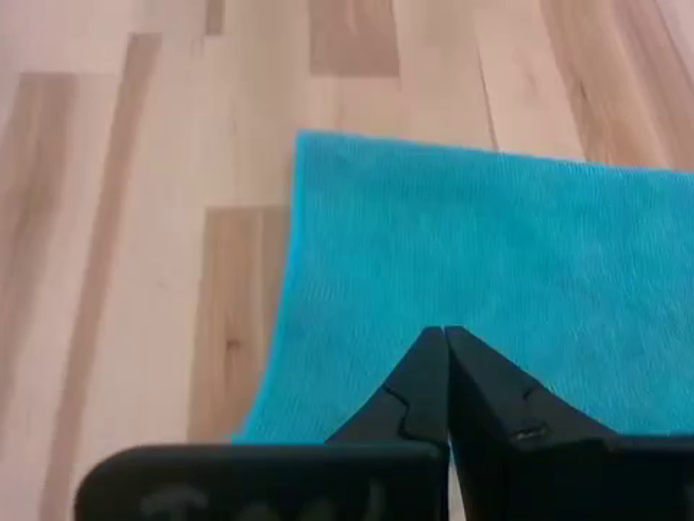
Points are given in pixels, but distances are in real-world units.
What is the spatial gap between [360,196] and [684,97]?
0.19 m

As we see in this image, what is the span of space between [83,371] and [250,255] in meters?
0.07

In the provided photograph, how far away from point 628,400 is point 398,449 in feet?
0.58

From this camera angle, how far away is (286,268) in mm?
192

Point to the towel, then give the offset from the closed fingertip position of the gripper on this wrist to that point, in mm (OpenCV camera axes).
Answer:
(566, 290), offset (70, -7, 81)

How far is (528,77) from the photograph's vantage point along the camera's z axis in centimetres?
23.9

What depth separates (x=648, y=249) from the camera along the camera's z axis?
196mm

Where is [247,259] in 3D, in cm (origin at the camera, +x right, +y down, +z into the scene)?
(-3.9, 0.0, 19.4)

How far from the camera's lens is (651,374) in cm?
17.5

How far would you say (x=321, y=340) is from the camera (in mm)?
180

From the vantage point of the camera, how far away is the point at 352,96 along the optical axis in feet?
0.76

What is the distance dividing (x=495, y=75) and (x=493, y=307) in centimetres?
12.9

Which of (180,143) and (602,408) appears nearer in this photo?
(602,408)

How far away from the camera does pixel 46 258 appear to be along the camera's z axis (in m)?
0.19

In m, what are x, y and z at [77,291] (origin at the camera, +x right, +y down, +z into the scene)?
(-0.101, 0.012, 0.187)

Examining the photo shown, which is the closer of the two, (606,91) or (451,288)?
(451,288)

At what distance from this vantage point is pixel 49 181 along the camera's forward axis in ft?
0.68
